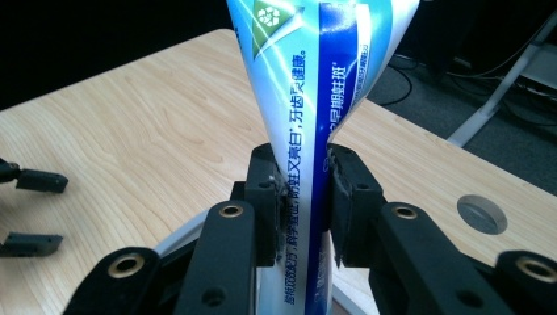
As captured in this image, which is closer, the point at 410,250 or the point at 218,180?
the point at 410,250

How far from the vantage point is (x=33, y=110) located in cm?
39.2

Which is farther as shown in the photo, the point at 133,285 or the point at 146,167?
the point at 146,167

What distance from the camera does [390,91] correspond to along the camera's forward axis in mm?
1551

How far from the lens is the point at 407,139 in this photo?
379 millimetres

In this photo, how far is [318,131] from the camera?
0.082 m

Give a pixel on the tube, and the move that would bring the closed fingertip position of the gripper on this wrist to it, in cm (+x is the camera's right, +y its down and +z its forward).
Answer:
[314,163], offset (0.2, -0.5, -2.8)

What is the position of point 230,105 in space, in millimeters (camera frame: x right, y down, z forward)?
(-68, -75, 412)

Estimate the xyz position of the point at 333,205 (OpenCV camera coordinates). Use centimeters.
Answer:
(1.7, 1.5, 8.8)

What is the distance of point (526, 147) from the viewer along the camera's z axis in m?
1.308

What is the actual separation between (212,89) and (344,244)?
0.398 meters

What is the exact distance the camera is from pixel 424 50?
150.4cm

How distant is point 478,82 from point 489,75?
0.212 ft

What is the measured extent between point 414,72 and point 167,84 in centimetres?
161.7

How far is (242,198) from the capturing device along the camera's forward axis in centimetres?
8.6

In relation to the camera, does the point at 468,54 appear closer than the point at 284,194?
No

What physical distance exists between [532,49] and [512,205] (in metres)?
1.251

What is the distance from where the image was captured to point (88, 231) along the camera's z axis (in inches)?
11.05
